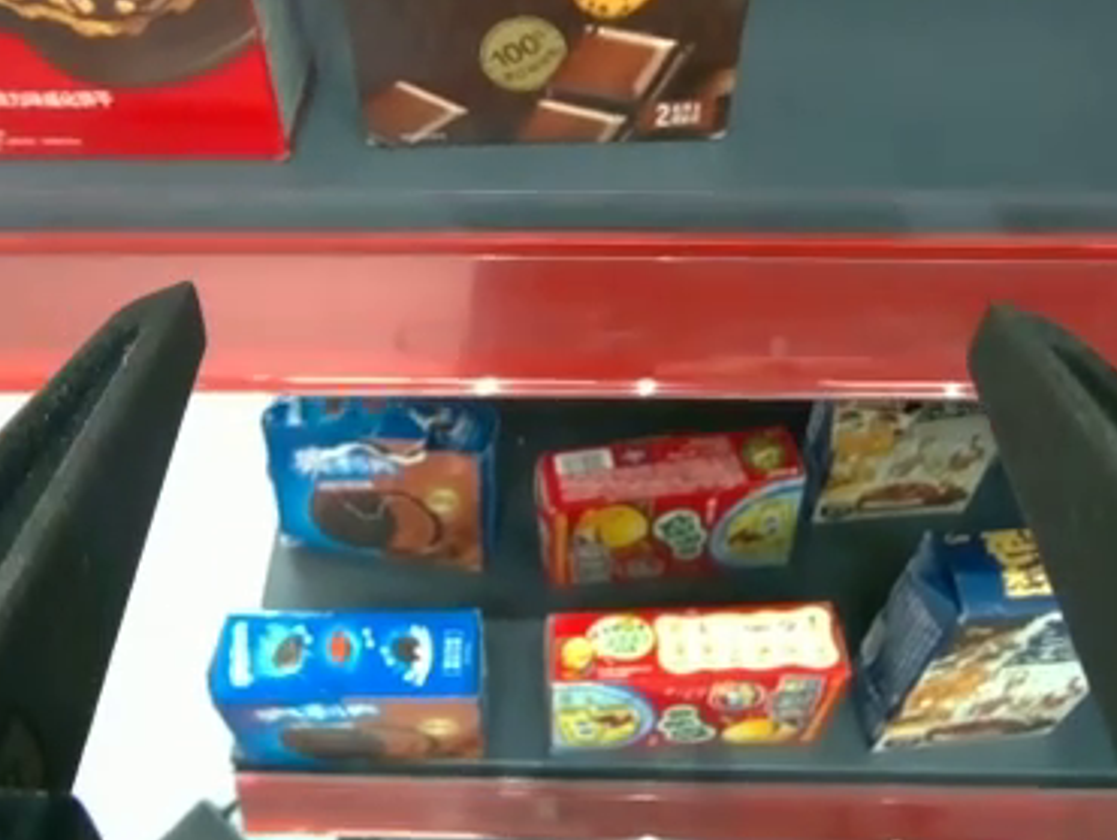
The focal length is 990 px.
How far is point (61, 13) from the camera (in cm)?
20.7
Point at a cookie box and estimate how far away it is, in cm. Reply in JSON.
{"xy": [342, 687], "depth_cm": 46.0}
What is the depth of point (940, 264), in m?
0.220
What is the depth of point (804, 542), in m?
0.598
